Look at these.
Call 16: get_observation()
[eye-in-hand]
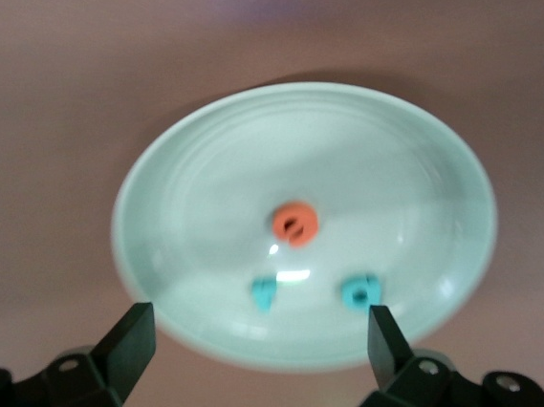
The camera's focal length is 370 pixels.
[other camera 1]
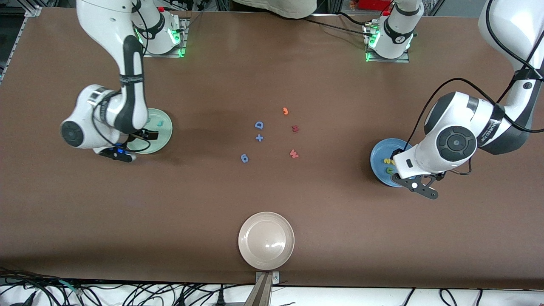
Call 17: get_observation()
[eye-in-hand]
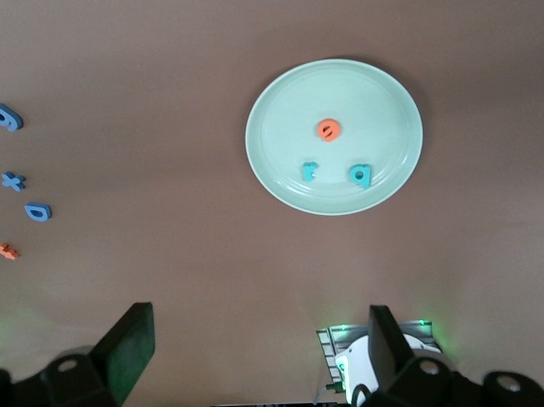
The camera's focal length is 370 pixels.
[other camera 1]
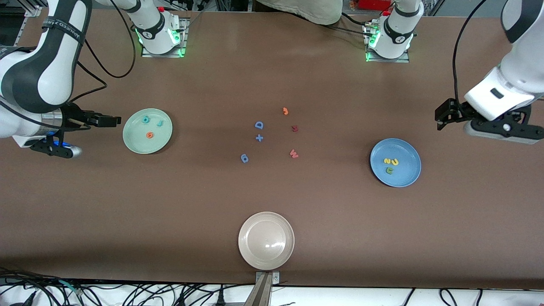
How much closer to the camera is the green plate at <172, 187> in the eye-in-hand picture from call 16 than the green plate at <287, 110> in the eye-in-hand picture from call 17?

228 mm

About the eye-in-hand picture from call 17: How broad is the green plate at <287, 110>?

Approximately 198 mm

